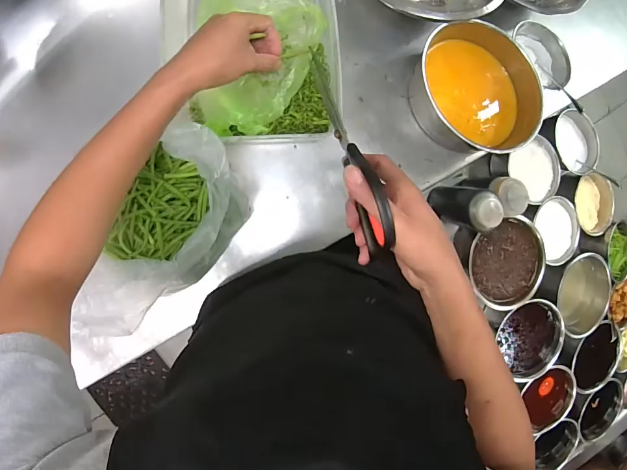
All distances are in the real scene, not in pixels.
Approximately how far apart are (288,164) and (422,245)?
1.105 feet

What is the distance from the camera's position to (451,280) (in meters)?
0.344

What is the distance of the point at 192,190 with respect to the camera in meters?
0.541

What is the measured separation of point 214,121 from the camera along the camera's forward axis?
558mm

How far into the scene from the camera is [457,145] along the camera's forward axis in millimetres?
605

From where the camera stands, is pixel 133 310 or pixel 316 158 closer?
pixel 133 310

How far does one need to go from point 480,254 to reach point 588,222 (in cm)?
27.6

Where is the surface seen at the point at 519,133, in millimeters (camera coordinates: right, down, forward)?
(328, -167, 557)

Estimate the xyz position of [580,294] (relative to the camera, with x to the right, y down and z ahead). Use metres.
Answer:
(0.582, 0.094, 0.713)

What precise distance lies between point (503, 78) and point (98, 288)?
69.6 centimetres

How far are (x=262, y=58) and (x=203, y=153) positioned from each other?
0.131 m

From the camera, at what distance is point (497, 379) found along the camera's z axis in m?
0.356

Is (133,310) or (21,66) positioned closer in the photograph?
(133,310)

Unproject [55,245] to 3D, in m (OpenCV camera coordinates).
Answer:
(-0.224, 0.002, 0.299)

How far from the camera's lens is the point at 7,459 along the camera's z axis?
14.8 centimetres

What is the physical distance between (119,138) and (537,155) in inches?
26.05

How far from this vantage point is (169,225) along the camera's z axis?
0.539 metres

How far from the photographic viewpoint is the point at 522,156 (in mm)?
631

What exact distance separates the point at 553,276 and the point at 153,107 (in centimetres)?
72.5

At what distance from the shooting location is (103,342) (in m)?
0.636
